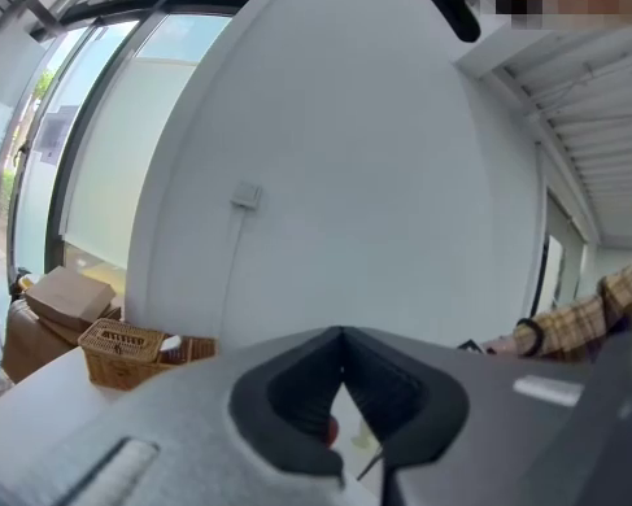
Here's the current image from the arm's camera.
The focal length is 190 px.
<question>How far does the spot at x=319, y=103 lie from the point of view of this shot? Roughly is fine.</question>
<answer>614 millimeters</answer>
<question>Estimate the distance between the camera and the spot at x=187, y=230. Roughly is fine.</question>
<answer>597 millimeters</answer>
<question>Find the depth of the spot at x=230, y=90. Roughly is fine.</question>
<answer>550 millimeters</answer>
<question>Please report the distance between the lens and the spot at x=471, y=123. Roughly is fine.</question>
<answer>740 millimeters</answer>
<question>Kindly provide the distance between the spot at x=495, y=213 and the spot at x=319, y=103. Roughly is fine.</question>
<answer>1095 millimeters</answer>
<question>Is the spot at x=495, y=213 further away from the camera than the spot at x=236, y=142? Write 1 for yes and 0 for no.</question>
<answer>1</answer>
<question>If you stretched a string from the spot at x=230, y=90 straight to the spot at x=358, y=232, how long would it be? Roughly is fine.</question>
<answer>724 millimeters</answer>
